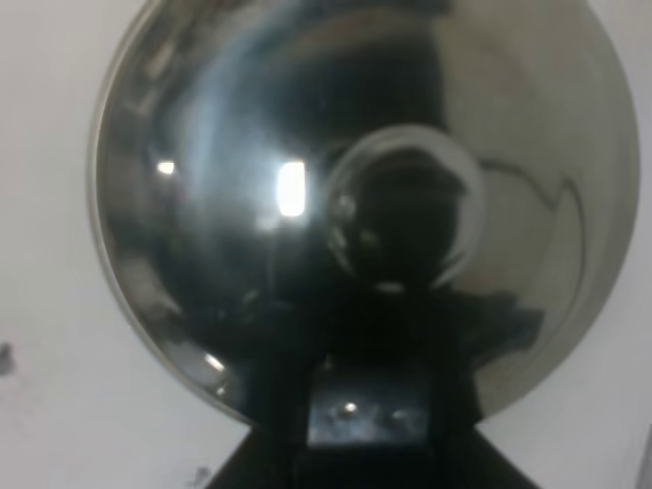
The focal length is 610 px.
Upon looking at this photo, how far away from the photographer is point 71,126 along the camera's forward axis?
203 mm

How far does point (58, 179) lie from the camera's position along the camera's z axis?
8.13 inches

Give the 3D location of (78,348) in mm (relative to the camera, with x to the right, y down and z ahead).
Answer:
(-90, 37, 228)

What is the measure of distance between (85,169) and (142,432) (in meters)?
0.109

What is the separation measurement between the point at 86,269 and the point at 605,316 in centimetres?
26.5

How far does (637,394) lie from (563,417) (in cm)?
5.5

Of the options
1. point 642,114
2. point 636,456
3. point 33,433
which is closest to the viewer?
point 33,433

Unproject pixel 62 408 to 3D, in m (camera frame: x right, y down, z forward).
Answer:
(-0.098, 0.060, 0.233)

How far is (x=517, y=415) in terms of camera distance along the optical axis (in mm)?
335

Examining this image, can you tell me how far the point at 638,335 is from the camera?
35.1cm

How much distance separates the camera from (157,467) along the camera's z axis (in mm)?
257

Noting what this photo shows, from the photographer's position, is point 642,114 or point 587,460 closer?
point 642,114

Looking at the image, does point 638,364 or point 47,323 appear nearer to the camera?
point 47,323

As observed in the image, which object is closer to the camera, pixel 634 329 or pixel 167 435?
pixel 167 435

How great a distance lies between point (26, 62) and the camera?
0.631 ft

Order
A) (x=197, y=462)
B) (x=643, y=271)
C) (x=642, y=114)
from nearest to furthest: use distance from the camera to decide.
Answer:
1. (x=197, y=462)
2. (x=642, y=114)
3. (x=643, y=271)

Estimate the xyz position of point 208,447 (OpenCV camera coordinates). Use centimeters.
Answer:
(-4.9, 8.5, 26.4)

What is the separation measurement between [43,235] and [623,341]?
0.303 m

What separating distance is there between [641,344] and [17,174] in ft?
1.084

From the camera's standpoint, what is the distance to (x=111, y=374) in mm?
236

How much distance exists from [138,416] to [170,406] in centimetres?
1.3

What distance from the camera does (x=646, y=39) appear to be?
28.3 cm

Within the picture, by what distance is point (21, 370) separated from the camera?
0.730 feet
